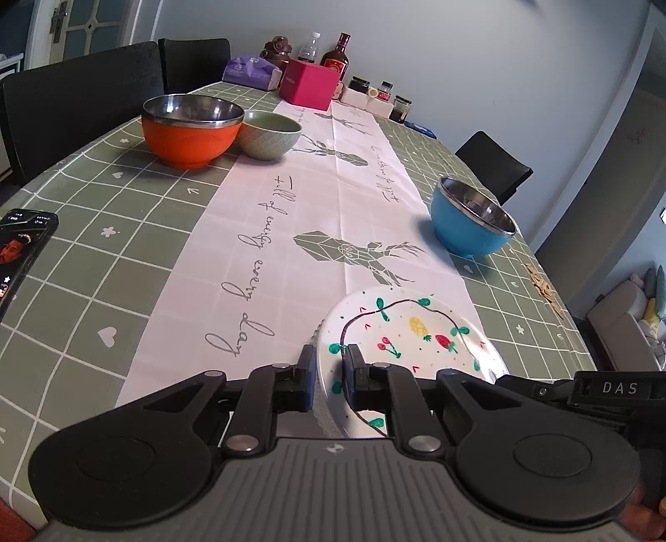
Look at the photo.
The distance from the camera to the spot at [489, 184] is 798 millimeters.
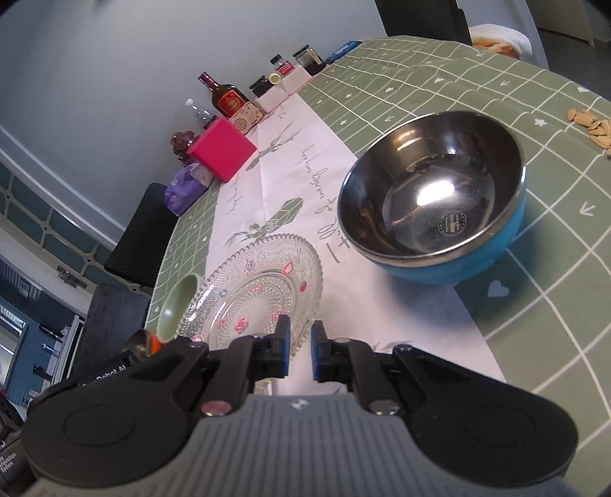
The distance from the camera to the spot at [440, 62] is 343 millimeters.
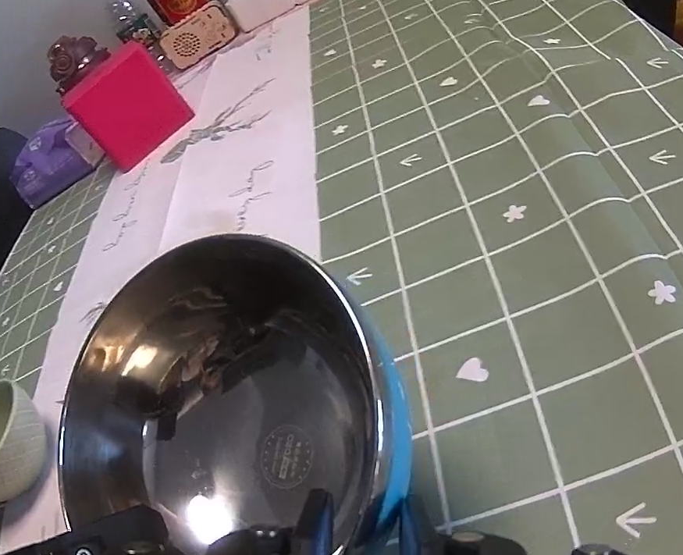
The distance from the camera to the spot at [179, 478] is 183 millimeters.
